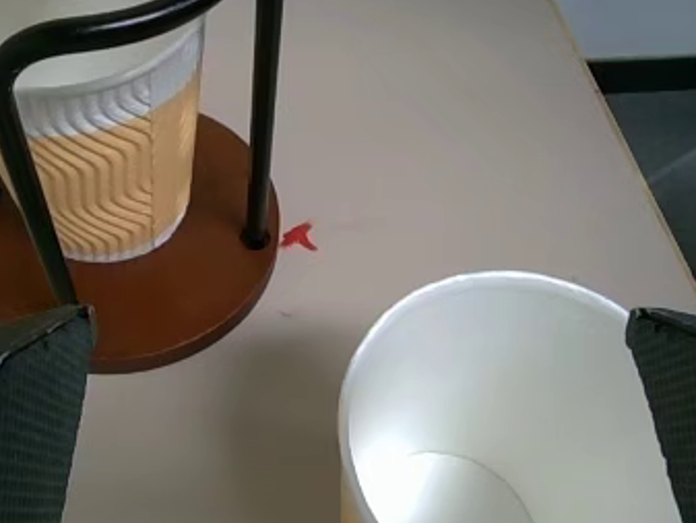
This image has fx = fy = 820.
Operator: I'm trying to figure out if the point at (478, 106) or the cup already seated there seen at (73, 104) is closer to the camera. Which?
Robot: the cup already seated there seen at (73, 104)
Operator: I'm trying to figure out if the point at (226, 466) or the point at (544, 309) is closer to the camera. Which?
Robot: the point at (544, 309)
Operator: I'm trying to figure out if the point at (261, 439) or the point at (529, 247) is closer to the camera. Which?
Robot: the point at (261, 439)
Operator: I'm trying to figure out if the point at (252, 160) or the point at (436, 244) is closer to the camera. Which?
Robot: the point at (252, 160)
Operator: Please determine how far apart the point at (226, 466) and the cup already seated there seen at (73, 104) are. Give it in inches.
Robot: 4.3 inches
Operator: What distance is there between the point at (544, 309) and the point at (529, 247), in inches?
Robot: 4.3 inches
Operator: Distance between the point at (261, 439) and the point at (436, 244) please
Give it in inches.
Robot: 3.6 inches
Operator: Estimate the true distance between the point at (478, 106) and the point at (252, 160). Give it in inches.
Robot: 5.0 inches
